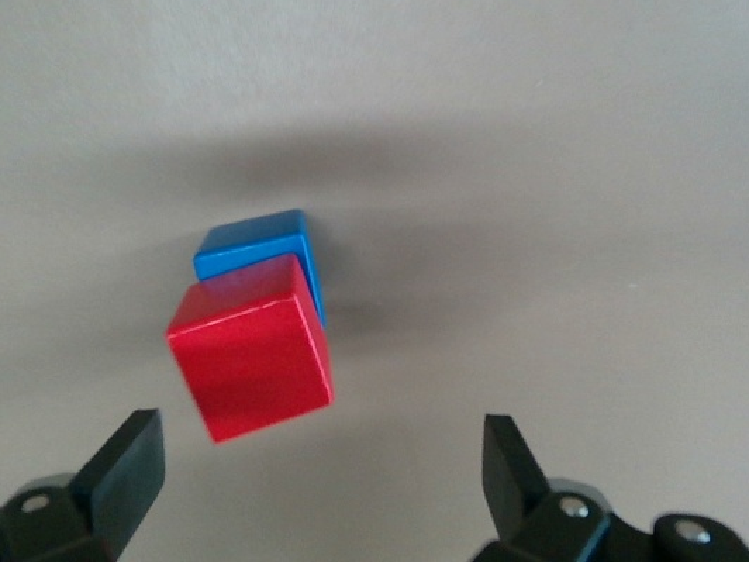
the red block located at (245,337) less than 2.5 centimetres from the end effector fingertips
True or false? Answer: False.
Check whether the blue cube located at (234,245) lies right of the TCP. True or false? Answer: False.
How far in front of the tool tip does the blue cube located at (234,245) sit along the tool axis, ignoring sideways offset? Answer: 3.1 inches.
